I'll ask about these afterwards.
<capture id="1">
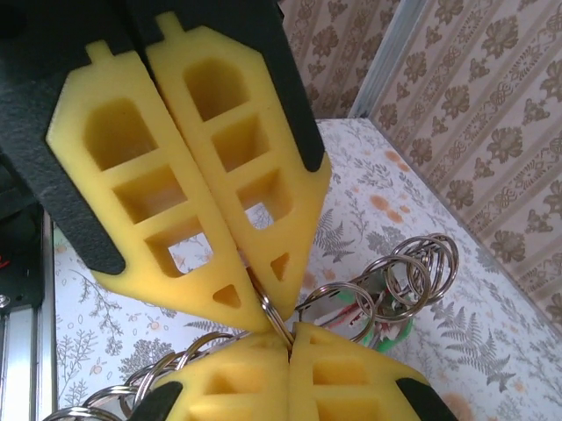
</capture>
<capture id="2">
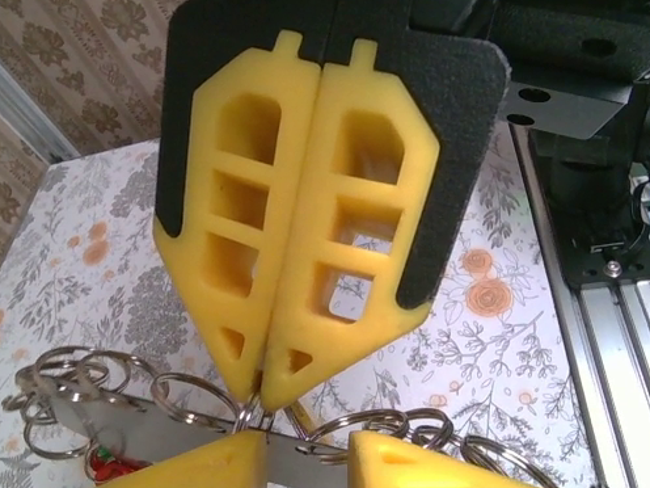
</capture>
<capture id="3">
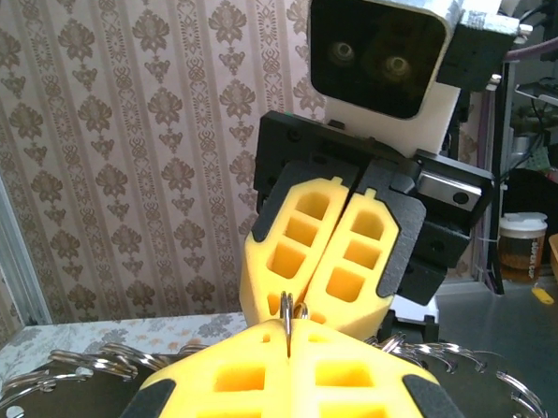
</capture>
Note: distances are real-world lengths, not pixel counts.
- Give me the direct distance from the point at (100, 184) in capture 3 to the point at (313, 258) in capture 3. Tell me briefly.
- Close to 74.6 cm.
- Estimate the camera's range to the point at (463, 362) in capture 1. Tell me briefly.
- Close to 48.6 cm.
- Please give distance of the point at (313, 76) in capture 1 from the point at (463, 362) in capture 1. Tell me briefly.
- ~66.4 cm
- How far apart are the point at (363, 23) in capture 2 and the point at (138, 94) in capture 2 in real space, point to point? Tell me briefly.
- My estimate is 82.0 cm.
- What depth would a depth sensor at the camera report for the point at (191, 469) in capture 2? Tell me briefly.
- Estimated at 7.3 cm.
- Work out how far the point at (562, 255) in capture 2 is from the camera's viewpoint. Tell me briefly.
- Estimated at 46.1 cm.
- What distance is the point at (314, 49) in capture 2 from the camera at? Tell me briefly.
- That's 7.8 cm.
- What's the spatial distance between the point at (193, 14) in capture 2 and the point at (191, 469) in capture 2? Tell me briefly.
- 7.1 cm or so.
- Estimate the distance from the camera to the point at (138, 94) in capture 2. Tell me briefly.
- The point at (138, 94) in capture 2 sits about 80.8 cm away.
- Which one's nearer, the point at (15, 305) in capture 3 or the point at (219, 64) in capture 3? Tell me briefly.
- Closer: the point at (219, 64) in capture 3
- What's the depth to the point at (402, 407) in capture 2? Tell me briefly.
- 42.8 cm, roughly.
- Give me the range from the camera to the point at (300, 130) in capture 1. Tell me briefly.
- Estimated at 7.1 cm.
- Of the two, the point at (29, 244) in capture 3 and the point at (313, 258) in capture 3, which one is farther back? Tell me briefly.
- The point at (29, 244) in capture 3 is further away.
